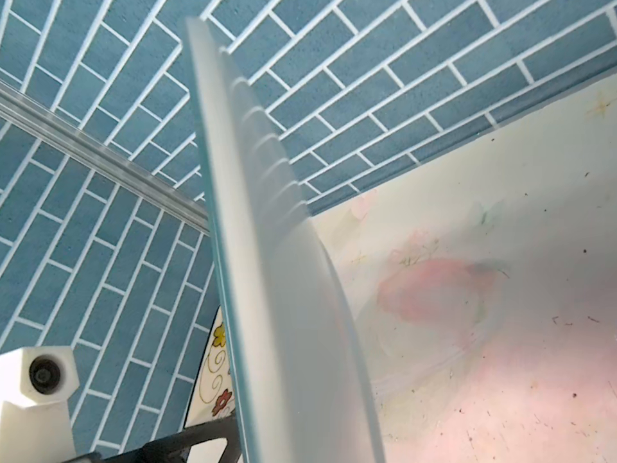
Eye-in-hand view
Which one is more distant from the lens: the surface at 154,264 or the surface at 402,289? the surface at 154,264
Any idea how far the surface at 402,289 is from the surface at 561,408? approximately 22.8 cm
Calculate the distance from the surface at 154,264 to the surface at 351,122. approximately 44.2 cm
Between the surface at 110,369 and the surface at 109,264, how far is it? approximately 16.2 cm
